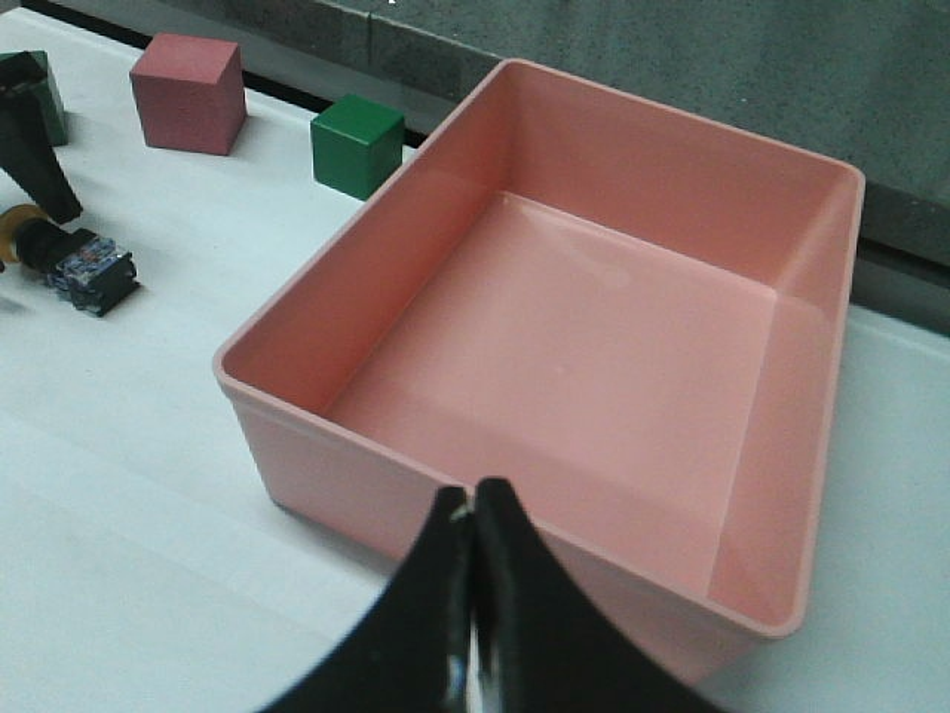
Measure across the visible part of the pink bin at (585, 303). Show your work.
Real size ≈ 23.8 cm
Endpoints: (298, 272), (827, 441)
Size in pixels = √((827 − 298)² + (441 − 272)²) = 555 px
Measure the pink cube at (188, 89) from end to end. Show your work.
Real size ≈ 8.0 cm
Endpoints: (181, 149), (195, 37)
Size in pixels = √((195 − 181)² + (149 − 37)²) = 113 px
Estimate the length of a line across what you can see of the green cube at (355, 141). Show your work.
Real size ≈ 6.7 cm
Endpoints: (338, 189), (370, 101)
Size in pixels = √((370 − 338)² + (189 − 101)²) = 94 px
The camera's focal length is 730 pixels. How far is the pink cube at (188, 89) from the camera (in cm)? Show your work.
Depth = focal length × real size / size in pixels = 730 × 8.0 / 113 = 51.7 cm
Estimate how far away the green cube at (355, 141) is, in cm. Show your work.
Depth = focal length × real size / size in pixels = 730 × 6.7 / 94 = 52.0 cm
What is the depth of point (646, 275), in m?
0.509
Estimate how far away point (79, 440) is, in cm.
37.7
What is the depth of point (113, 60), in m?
0.614
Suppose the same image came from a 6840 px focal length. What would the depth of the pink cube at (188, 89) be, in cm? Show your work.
Depth = focal length × real size / size in pixels = 6840 × 8.0 / 113 = 484.2 cm
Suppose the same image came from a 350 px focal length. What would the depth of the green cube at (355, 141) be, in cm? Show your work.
Depth = focal length × real size / size in pixels = 350 × 6.7 / 94 = 24.9 cm
